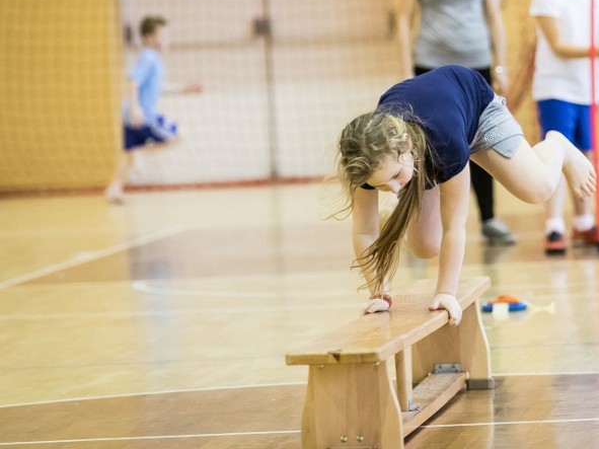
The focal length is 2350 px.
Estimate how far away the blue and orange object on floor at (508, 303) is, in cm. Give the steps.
Edge pixels: (481, 306), (528, 305)
True size ~ 19.0 cm
Apparent size = sqrt((528 - 481)**2 + (306 - 305)**2) = 47 px
Distance from the camera = focal length * true size / apparent size = 2350 * 19.0 / 47 = 950.0 cm
